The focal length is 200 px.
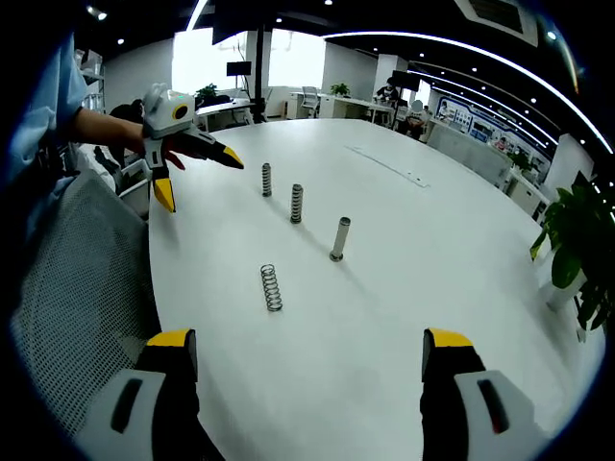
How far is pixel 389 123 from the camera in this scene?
333.0 cm

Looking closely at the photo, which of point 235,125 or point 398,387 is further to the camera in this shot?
point 235,125

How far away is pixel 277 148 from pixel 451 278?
1.724 ft

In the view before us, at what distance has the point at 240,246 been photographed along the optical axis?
249 millimetres

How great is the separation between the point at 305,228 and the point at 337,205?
0.085 metres

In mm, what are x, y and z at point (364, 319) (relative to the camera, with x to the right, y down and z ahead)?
(55, 83, 190)

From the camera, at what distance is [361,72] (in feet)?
13.367

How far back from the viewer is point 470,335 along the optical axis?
0.169m

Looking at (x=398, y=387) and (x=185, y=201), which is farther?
(x=185, y=201)

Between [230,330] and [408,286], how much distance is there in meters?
0.207

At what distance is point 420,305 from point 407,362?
73mm

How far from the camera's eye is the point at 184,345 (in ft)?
0.244

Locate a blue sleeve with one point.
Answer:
(44,97)

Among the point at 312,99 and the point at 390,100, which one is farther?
the point at 312,99

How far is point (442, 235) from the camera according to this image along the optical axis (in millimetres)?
306

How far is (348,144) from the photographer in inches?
24.75

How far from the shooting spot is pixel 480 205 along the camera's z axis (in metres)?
0.443

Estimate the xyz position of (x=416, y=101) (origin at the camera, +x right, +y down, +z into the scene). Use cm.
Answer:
(215.7, -279.0, 303.5)
